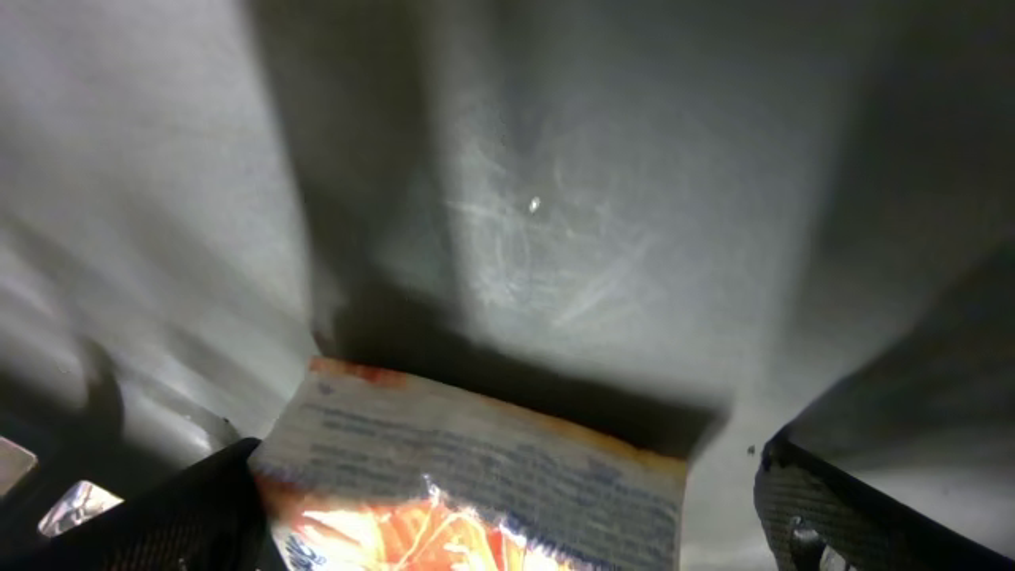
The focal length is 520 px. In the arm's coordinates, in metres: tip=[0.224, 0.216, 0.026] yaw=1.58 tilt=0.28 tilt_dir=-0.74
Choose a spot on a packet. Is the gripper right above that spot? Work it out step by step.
Packet: pixel (417, 476)
Spot straight below the gripper: (506, 468)
Gap right in the picture ≈ -0.012 m
Gap up in the picture ≈ 0.010 m
Picture right, in the arm's axes = (cos(yaw), sin(yaw)) = (cos(1.58), sin(1.58)) = (-0.009, 1.000)
Picture up, in the arm's axes = (-sin(yaw), cos(yaw)) = (-1.000, -0.009)
Move = gap right × picture right + gap up × picture up = -0.012 × (-0.009, 1.000) + 0.010 × (-1.000, -0.009) = (-0.010, -0.012) m
Target = tip + move = (0.224, 0.216) + (-0.010, -0.012) = (0.214, 0.204) m
Distance to move = √((-0.010)² + (-0.012)²) = 0.016 m
Lined up (within 0.02 m)? 0.016 < 0.02, so yes
